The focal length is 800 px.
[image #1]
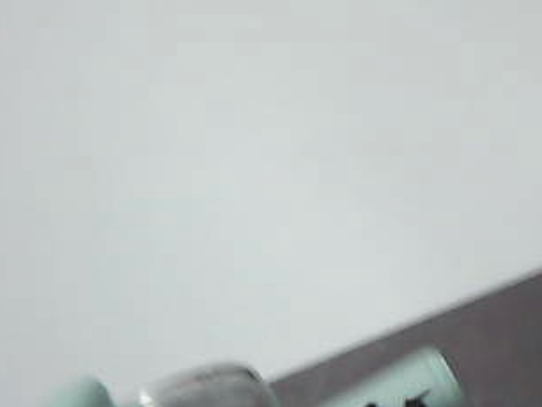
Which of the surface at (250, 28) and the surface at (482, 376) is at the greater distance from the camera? surface at (250, 28)
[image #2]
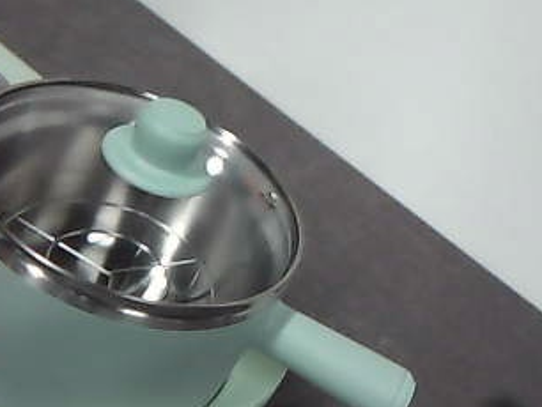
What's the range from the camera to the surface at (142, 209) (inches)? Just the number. 17.3
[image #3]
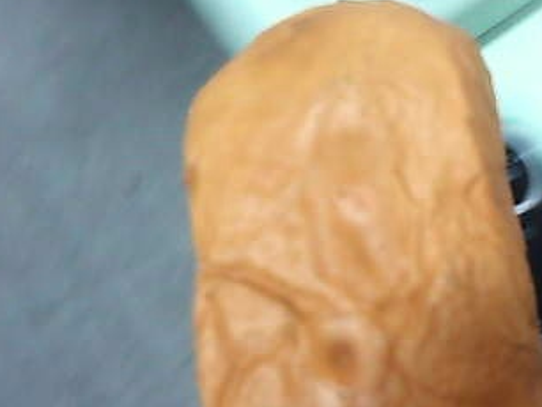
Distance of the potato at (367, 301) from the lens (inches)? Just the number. 3.9
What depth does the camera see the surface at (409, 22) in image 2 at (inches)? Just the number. 29.3
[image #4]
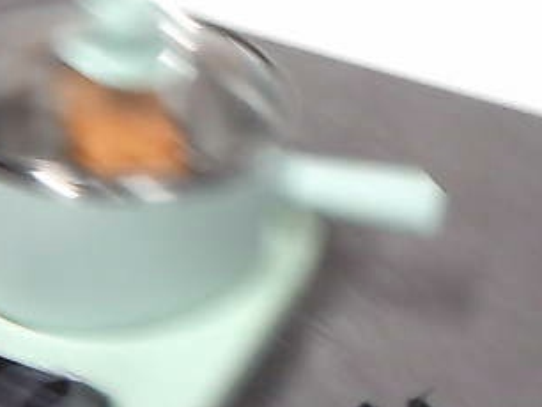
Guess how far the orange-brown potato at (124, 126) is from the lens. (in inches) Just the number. 15.2
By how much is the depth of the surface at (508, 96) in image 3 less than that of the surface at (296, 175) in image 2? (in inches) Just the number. 17.8
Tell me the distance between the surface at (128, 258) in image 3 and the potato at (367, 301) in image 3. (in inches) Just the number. 10.3
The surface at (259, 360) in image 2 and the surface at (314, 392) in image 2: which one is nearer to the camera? surface at (259, 360) in image 2
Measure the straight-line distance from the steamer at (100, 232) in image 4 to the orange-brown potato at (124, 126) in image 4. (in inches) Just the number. 2.5
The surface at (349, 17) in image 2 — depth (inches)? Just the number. 30.4
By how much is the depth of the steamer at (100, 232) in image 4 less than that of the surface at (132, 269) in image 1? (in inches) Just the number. 19.9
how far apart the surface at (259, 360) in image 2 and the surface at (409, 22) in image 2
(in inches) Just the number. 16.1
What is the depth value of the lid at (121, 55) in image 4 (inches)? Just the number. 14.5
